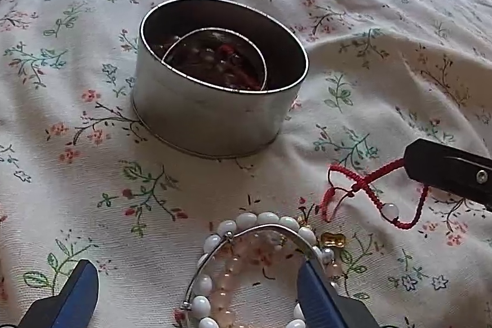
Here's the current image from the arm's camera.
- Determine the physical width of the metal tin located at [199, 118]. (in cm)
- Around 8.5 cm
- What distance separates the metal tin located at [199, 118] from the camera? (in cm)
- Around 17.4 cm
